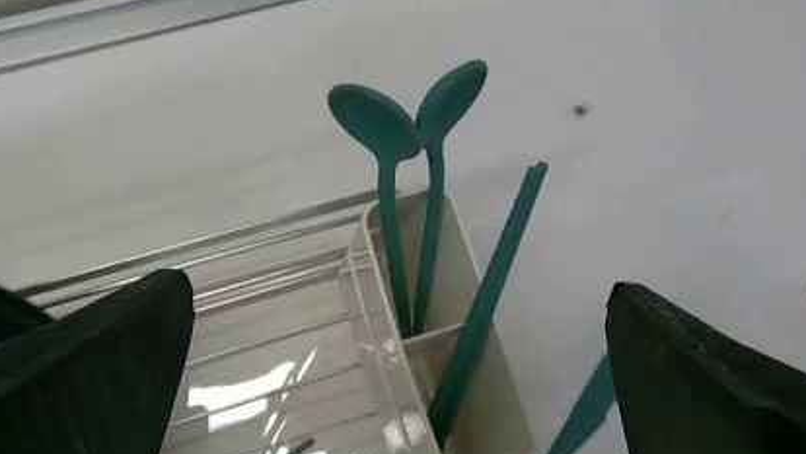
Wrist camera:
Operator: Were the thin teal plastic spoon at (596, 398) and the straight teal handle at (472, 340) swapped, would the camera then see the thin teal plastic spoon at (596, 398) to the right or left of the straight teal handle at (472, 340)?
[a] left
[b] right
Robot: [a] left
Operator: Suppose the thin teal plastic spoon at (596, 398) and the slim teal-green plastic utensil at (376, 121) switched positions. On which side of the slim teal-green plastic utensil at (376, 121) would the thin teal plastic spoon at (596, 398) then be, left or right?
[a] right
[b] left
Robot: [b] left
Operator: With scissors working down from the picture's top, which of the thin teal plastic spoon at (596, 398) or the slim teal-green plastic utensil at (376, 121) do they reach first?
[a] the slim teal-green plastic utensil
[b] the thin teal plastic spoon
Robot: [a] the slim teal-green plastic utensil
